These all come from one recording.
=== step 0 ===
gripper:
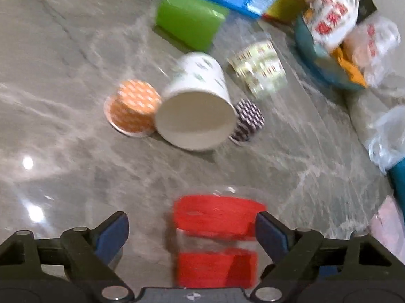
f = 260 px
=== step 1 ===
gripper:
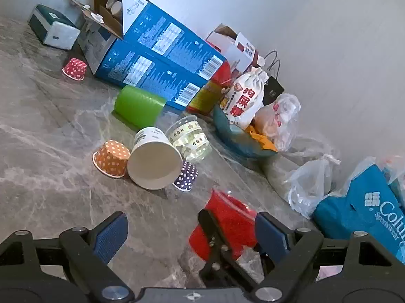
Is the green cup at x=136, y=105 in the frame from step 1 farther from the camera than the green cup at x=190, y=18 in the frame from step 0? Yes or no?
yes

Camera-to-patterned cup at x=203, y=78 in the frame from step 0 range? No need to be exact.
8 inches

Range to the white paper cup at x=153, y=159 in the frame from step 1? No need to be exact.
13 inches

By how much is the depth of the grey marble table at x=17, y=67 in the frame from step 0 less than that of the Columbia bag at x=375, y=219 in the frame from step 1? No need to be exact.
16 inches

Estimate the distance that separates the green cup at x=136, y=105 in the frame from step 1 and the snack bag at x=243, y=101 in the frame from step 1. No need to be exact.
14 inches

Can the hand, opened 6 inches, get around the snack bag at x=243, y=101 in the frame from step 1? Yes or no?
yes

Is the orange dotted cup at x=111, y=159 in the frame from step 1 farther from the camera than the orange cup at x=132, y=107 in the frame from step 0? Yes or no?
yes

